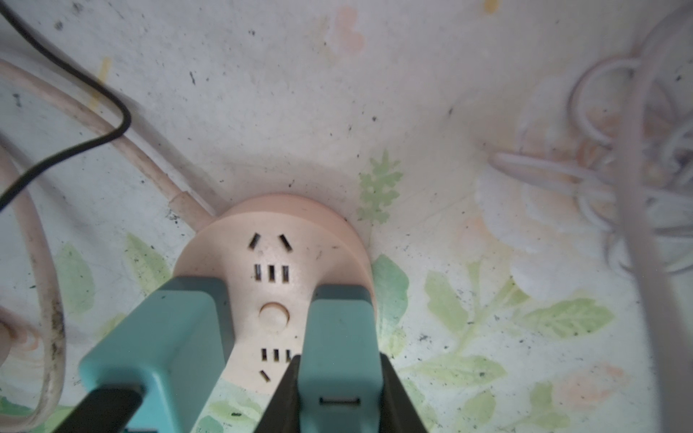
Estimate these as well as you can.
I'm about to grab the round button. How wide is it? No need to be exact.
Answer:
13 mm.
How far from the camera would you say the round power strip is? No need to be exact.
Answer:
104 mm.
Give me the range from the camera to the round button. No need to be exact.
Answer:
111 mm.
